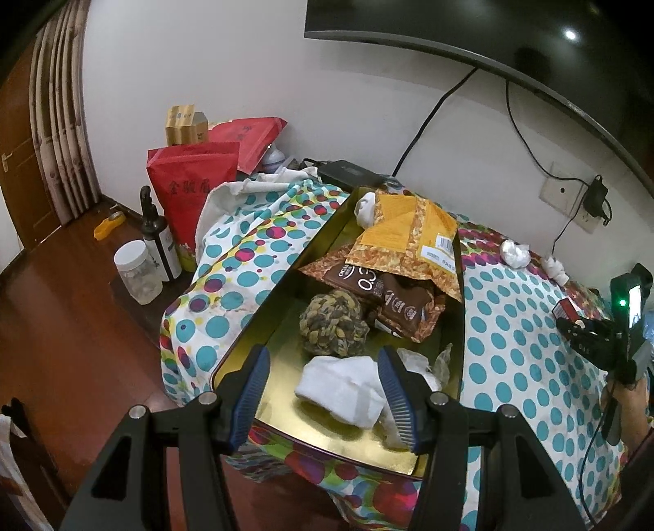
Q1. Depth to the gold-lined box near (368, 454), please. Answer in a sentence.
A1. The gold-lined box near (368, 454) sits about 15.3 cm away.

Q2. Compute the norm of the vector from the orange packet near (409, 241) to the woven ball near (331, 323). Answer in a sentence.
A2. That's roughly 11.4 cm.

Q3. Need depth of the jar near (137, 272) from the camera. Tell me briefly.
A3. 35.6 cm.

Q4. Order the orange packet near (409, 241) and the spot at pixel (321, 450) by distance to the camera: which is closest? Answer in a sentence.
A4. That would be the spot at pixel (321, 450).

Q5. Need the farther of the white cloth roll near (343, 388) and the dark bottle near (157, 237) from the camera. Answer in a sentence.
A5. The dark bottle is the more distant one.

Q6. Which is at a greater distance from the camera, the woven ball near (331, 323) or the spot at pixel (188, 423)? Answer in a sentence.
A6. The woven ball near (331, 323) is deeper.

